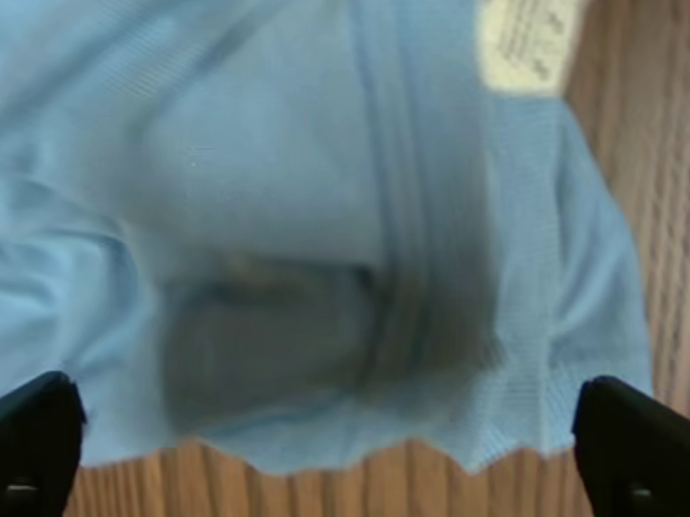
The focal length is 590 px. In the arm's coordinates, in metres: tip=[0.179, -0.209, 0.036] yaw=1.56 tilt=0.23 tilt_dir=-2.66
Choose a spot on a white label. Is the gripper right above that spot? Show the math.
White label: pixel (535, 19)
Spot straight below the gripper: (346, 303)
Error right in the picture ≈ 0.035 m
Error up in the picture ≈ 0.061 m
Picture right, in the arm's axes = (cos(yaw), sin(yaw)) = (cos(1.56), sin(1.56)) = (0.011, 1.000)
Picture up, in the arm's axes = (-sin(yaw), cos(yaw)) = (-1.000, 0.011)
Move = error right · picture right + error up · picture up = 0.035 · (0.011, 1.000) + 0.061 · (-1.000, 0.011) = (-0.061, 0.036) m
Goal = tip + move = (0.179, -0.209) + (-0.061, 0.036) = (0.118, -0.173) m
Distance to move = √((-0.061)² + 0.036²) = 0.071 m
Lined up (within 0.02 m)? 0.071 ≥ 0.02, so no
